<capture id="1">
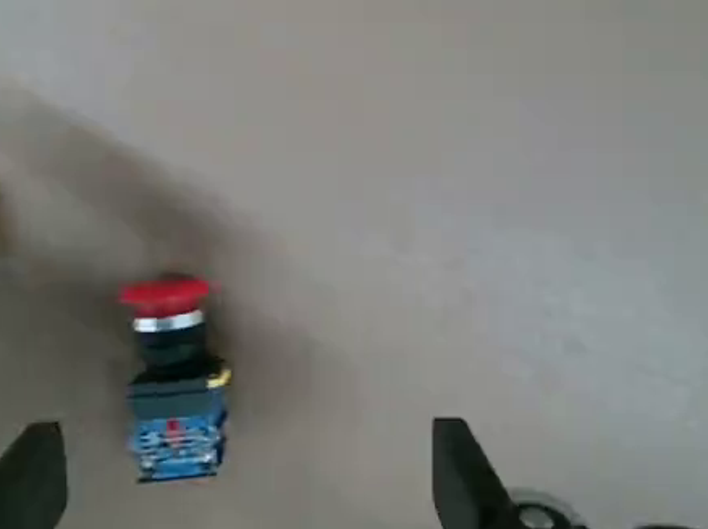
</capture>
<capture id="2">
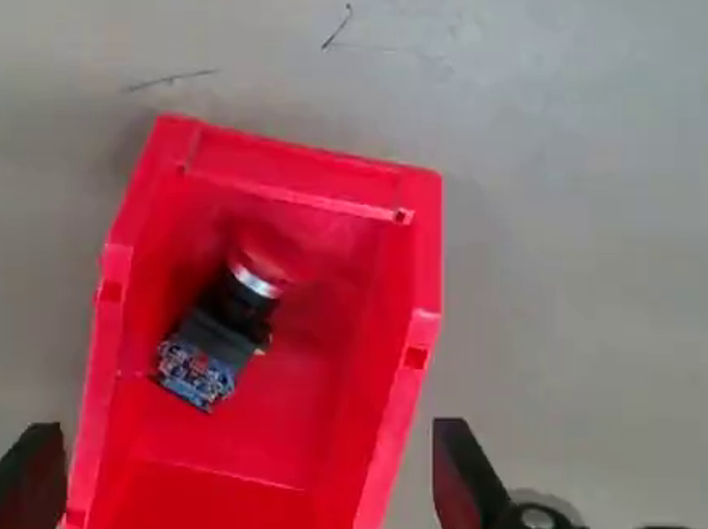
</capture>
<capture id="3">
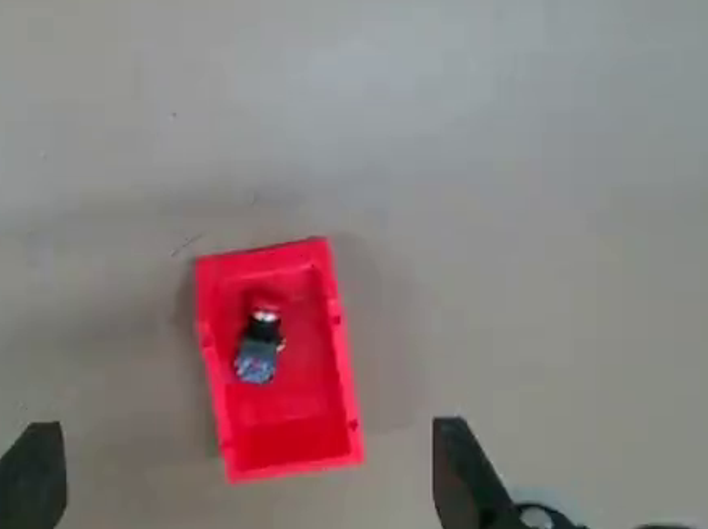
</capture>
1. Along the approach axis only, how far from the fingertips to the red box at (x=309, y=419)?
38.7 cm
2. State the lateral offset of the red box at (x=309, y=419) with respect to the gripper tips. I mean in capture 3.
right by 2.6 cm
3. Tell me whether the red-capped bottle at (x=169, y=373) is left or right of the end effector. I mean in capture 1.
left
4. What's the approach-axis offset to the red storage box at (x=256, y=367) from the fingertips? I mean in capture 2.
12.7 cm
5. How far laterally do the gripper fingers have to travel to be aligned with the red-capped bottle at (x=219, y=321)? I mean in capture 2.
left by 2.0 cm
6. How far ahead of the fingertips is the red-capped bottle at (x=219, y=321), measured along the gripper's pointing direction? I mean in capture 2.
10.4 cm
